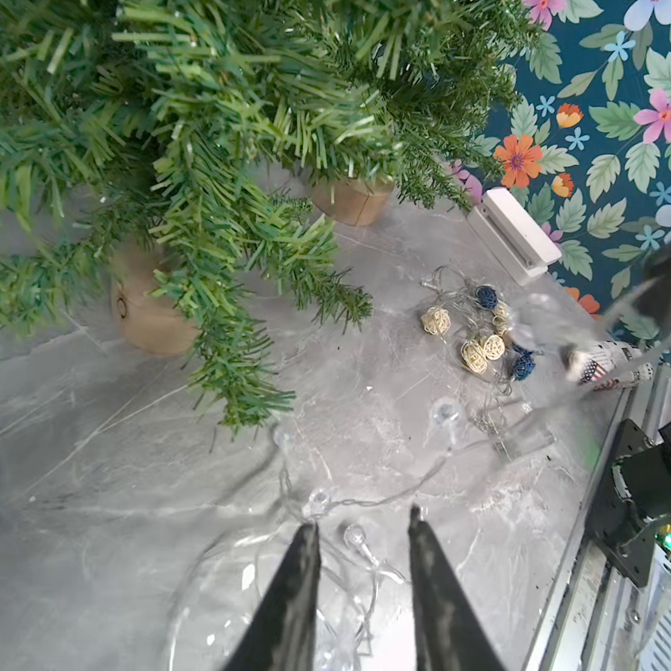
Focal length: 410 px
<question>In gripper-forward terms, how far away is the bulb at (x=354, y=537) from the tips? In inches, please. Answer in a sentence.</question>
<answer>The axial distance from the jaws to the bulb at (x=354, y=537) is 5.6 inches.</answer>
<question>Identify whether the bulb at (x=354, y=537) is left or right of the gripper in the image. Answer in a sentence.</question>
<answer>Horizontally, the bulb at (x=354, y=537) is offset from the gripper to the left.</answer>
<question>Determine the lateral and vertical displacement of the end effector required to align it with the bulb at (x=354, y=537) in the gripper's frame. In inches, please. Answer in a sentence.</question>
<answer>It's 0.5 inches left and 7.8 inches down in the gripper's frame.</answer>
